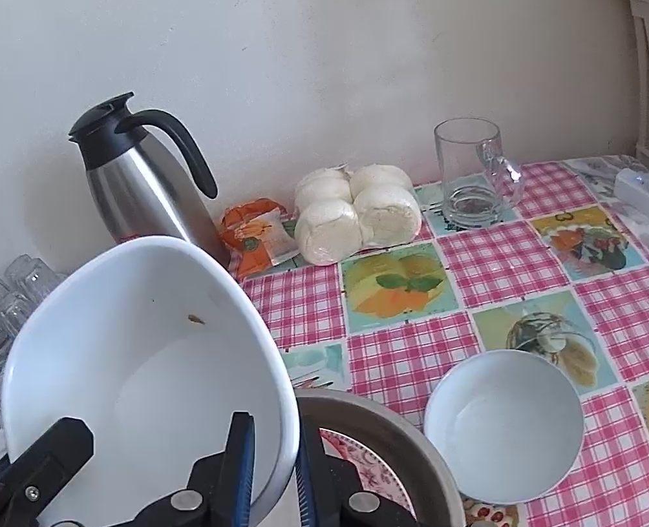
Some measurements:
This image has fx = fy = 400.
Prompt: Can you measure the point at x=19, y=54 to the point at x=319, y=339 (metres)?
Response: 0.625 metres

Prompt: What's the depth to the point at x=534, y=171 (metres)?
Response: 0.531 metres

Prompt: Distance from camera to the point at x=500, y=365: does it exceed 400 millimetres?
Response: No

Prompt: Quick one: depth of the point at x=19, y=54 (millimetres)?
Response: 424 millimetres

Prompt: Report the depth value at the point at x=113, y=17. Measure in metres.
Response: 0.426 metres

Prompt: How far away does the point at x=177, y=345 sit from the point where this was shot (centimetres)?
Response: 16.0 centimetres

